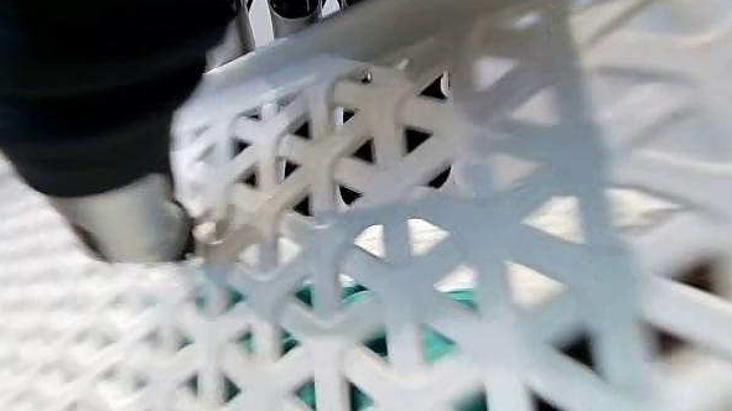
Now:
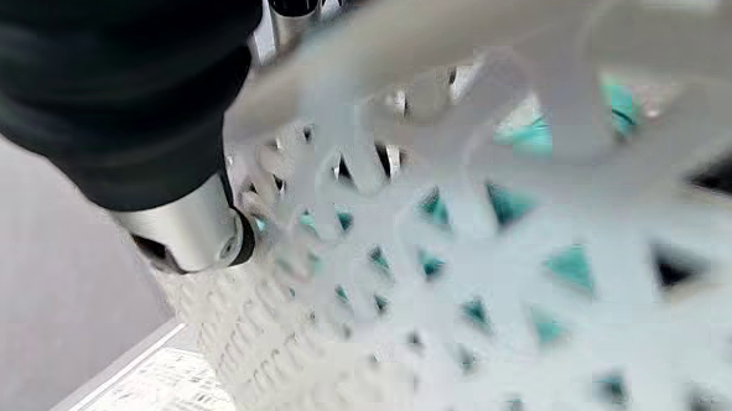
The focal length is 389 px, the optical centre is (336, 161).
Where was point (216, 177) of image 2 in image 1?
on the gripper
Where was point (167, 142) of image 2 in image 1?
on the gripper
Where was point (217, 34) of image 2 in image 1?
on the gripper
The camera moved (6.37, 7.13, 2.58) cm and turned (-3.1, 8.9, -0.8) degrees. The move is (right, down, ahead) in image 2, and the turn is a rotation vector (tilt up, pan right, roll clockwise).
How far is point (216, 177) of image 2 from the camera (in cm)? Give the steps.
In image 1: it moves with the camera, so can't triangulate
Depth by eye: about 9.7 cm
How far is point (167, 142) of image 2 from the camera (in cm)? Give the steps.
In image 1: it moves with the camera, so can't triangulate
Depth by eye: about 7.9 cm
